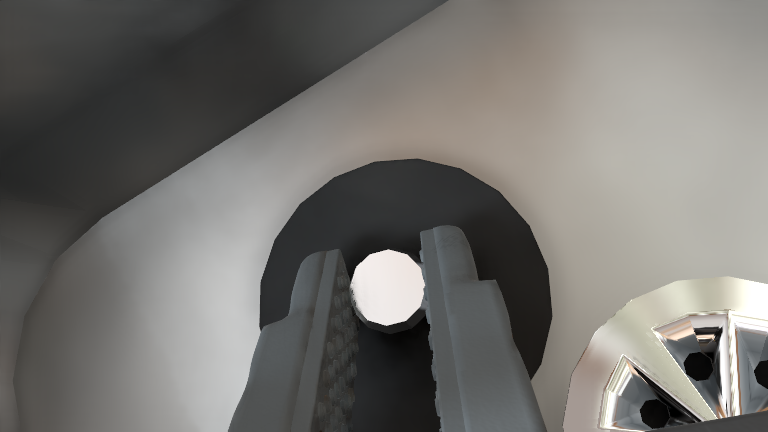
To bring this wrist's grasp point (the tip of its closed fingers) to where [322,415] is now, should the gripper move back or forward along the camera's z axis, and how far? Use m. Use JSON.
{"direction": "back", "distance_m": 0.054}

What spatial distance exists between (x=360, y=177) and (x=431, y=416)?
0.07 meters

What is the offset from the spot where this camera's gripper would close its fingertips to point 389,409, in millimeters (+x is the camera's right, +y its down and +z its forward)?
(0, 36, 5)

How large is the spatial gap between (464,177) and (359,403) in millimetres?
68

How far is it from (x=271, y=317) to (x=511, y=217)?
0.237 ft

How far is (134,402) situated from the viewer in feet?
0.60

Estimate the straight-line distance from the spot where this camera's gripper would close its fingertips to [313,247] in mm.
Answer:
28

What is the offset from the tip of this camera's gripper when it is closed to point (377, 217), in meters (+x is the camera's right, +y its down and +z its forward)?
(-0.003, -0.014, 0.016)

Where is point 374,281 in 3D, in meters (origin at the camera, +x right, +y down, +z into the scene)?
(-0.002, 0.016, 0.144)

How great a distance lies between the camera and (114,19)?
151 mm

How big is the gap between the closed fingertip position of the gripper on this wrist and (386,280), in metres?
0.009

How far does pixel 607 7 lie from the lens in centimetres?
18.9

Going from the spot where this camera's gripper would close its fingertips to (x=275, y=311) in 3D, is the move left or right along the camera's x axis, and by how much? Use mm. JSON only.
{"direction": "left", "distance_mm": 32}

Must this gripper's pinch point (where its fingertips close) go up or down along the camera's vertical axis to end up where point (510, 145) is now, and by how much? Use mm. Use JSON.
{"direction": "up", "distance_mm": 36}

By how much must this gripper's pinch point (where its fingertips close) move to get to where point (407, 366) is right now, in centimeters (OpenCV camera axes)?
(0.5, 2.5, 0.5)

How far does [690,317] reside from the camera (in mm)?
165

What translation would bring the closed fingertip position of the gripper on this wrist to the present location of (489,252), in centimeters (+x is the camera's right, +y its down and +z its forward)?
(2.7, -0.5, 1.0)

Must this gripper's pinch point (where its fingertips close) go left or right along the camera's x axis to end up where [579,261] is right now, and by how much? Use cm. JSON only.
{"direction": "right", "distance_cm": 5.5}

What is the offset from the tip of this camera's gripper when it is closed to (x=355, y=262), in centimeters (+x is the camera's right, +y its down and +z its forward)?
(-0.9, -0.2, 1.3)

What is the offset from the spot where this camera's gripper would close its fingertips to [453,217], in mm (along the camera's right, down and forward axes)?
(18, -14, 14)
